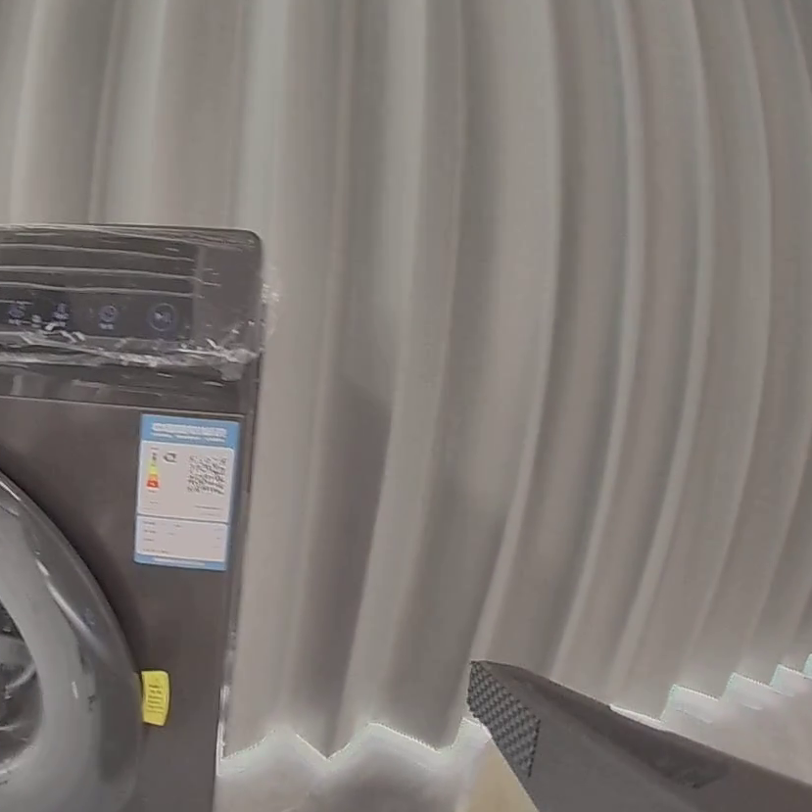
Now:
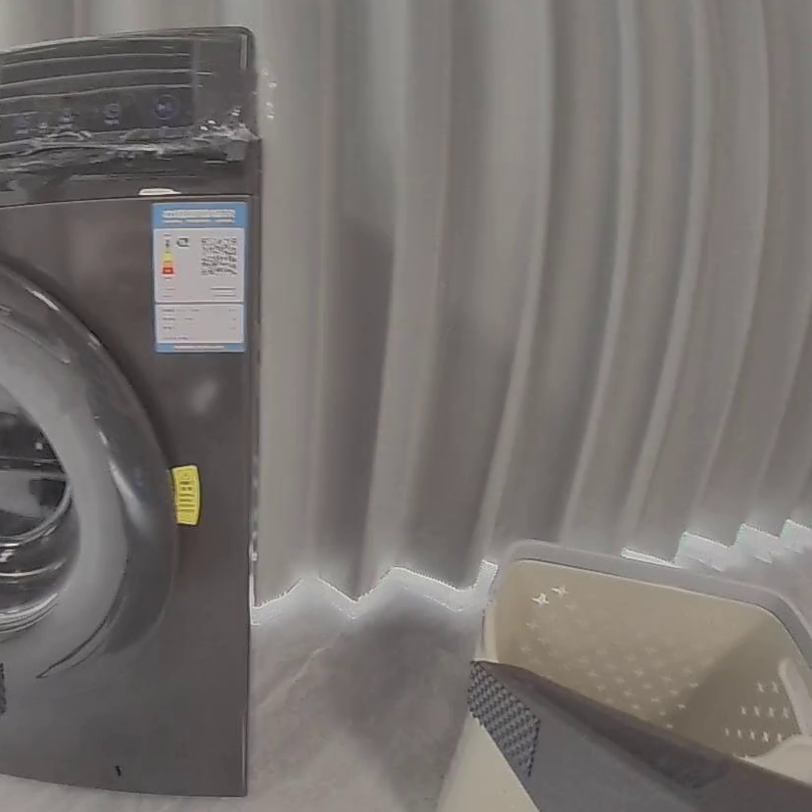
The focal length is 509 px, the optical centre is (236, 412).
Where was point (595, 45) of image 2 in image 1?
[603, 210]
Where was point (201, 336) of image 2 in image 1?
[182, 551]
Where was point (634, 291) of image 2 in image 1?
[630, 456]
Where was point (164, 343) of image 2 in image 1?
[143, 554]
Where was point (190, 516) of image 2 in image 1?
[157, 717]
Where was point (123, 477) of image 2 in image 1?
[91, 677]
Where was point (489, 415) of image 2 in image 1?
[477, 581]
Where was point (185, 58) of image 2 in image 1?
[188, 264]
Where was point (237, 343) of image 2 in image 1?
[218, 561]
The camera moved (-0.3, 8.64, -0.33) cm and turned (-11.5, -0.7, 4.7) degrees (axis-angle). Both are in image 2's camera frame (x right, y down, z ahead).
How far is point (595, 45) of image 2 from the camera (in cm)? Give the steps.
In image 1: (603, 210)
Lens distortion: too large to triangulate
Depth ≈ 63.1 cm
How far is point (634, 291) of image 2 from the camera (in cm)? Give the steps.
In image 1: (630, 456)
Lens distortion: too large to triangulate
Depth ≈ 78.3 cm
